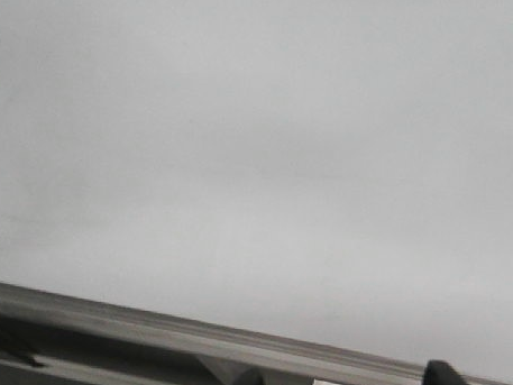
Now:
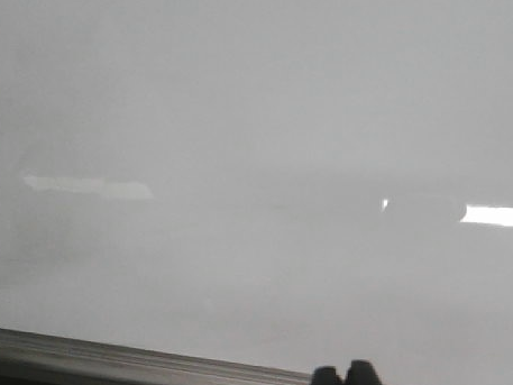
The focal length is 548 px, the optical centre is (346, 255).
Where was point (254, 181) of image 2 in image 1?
[295, 149]
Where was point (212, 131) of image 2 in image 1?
[237, 84]
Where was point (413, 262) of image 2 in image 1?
[496, 253]
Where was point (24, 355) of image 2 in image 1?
[66, 318]
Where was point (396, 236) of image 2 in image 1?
[477, 223]
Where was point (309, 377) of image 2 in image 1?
[368, 358]
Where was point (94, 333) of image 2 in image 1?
[135, 300]
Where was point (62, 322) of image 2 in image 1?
[98, 287]
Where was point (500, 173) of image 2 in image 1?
out of view
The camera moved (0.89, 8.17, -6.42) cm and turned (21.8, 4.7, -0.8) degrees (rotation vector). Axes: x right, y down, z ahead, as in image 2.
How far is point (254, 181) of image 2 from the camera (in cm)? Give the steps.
Match in image 1: (295, 149)
Lens distortion: small
Without the rotation = (295, 149) rotated by (-21.8, -4.7, 0.8) degrees = (249, 359)
Parallax in y = 359 − 181 = 178 px
Pixels from centre = 359 − 255 = 104 px
Depth = (focal length × move down − pixels from centre × move ahead) / parallax = (548 × 8.17 − 104 × (-6.42)) / 178 = (4477.16 − (-667.68)) / 178 = 5144.84 / 178 = 28.9 cm
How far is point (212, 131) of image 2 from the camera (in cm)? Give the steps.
Match in image 1: (237, 84)
Lens distortion: small
Without the rotation = (237, 84) rotated by (-21.8, -4.7, 0.8) degrees = (196, 295)
Parallax in y = 295 − 131 = 164 px
Pixels from centre = 295 − 255 = 40 px
Depth = (focal length × move down − pixels from centre × move ahead) / parallax = (548 × 8.17 − 40 × (-6.42)) / 164 = (4477.16 − (-256.8)) / 164 = 4733.96 / 164 = 28.9 cm
